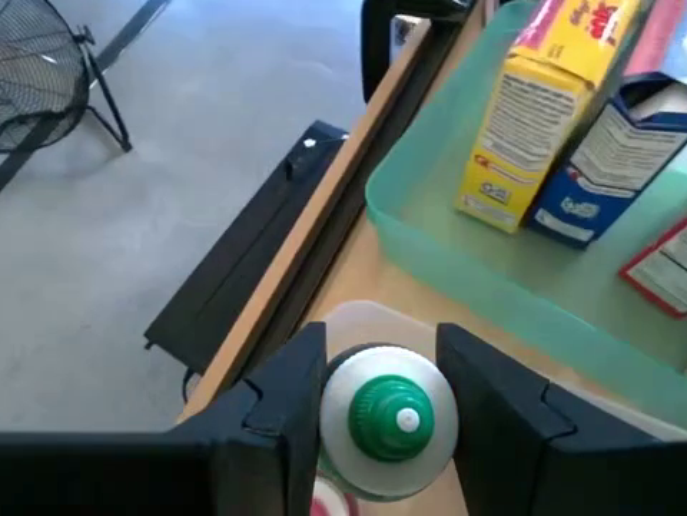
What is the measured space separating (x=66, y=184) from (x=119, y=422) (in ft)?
2.422

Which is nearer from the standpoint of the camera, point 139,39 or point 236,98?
point 236,98

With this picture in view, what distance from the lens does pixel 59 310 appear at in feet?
3.893

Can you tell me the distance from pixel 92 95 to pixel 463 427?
65.31 inches

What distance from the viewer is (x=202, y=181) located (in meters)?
1.339

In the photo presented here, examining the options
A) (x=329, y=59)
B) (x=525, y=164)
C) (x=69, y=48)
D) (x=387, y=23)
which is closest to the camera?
(x=525, y=164)

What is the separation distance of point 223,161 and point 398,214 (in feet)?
3.798

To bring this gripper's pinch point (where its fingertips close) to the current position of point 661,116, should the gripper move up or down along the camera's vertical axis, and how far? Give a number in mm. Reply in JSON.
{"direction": "up", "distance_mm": 77}

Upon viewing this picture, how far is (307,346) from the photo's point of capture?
0.090 metres

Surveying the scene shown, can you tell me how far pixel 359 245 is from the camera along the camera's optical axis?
30.2 centimetres

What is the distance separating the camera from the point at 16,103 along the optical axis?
1241 millimetres

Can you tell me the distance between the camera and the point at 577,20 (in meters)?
0.203

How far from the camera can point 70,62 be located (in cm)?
119.7

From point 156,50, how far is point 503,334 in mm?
1688

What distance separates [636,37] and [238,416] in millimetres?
239

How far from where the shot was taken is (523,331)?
26.0 cm

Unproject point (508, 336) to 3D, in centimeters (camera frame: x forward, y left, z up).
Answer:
(27.4, -9.8, -4.6)

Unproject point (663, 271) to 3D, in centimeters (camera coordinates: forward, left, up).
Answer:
(25.3, -17.4, -0.8)

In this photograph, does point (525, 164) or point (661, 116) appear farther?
point (525, 164)

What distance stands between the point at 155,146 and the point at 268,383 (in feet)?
4.882

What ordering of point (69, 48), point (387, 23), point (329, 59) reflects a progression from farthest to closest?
point (329, 59), point (69, 48), point (387, 23)

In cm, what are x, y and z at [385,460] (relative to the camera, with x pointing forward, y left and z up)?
(8.4, -0.8, -3.7)

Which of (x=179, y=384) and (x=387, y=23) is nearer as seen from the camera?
(x=387, y=23)

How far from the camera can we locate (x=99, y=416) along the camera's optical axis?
1.065 m

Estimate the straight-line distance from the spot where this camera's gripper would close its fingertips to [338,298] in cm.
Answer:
17.8

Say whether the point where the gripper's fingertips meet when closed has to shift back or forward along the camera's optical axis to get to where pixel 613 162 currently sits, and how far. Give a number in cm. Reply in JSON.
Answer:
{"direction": "forward", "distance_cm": 10.4}

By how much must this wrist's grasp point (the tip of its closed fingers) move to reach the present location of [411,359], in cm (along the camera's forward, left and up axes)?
(-1.9, -0.5, 0.1)
